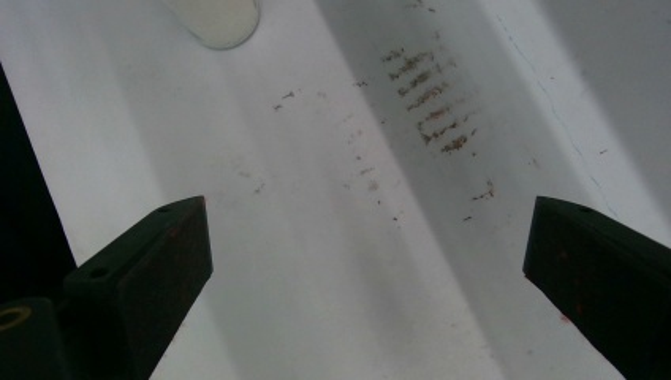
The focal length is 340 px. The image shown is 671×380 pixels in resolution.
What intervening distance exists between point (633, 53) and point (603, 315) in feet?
0.766

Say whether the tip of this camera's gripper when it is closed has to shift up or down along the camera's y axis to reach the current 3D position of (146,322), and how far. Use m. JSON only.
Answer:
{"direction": "down", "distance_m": 0.017}

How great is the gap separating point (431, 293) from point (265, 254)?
0.347 ft

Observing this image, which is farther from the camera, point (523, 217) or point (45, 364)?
point (523, 217)

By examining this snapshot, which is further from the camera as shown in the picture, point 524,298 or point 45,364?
point 524,298

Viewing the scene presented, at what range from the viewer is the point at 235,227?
0.220m

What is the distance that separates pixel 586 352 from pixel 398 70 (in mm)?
206

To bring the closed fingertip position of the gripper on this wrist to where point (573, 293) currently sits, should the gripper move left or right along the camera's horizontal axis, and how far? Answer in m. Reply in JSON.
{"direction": "right", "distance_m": 0.045}

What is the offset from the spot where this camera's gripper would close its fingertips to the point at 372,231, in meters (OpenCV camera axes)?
(0.015, 0.017, 0.103)

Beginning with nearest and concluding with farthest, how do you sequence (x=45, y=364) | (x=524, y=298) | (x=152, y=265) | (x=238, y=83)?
(x=45, y=364) → (x=152, y=265) → (x=524, y=298) → (x=238, y=83)

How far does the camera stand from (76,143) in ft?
0.757

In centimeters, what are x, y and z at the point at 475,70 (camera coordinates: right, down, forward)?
(9.2, -7.8, 22.3)

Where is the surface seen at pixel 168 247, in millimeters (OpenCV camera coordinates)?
(-35, 12, 73)

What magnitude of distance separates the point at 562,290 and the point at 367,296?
0.463 ft

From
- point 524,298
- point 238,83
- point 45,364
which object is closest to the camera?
point 45,364

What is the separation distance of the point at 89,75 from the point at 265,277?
0.186m

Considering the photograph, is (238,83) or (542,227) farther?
(238,83)

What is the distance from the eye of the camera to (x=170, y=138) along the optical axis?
0.228 meters

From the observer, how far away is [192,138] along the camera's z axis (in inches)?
8.94

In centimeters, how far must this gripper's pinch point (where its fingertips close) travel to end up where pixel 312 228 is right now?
10.9

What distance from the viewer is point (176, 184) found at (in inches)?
8.83

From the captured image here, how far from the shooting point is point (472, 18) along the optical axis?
22.6 cm

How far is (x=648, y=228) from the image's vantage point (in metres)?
0.207

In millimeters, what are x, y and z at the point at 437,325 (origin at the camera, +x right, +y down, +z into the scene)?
(63, 82, 208)

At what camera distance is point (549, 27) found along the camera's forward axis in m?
0.223

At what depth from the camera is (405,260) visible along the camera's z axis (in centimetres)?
21.3

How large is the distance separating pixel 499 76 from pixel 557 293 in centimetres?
17.9
